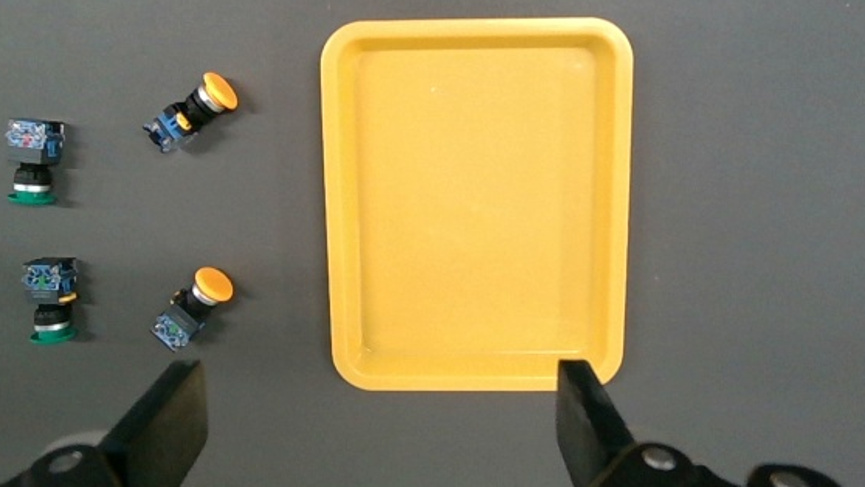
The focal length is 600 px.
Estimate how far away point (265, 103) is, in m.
0.55
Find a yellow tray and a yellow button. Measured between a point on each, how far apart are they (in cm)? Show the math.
Yellow tray: pixel (478, 135), depth ≈ 54.6 cm
Yellow button: pixel (213, 283), depth ≈ 55.9 cm
Gap in the image plane ≈ 28.1 cm
Depth gap = 55.9 − 54.6 = 1.3 cm
Straight-line distance = √(gap in the image plane² + depth gap²) = √(28.1² + 1.3²) = 28.1 cm
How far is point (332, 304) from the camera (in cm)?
54.8
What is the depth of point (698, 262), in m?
0.55
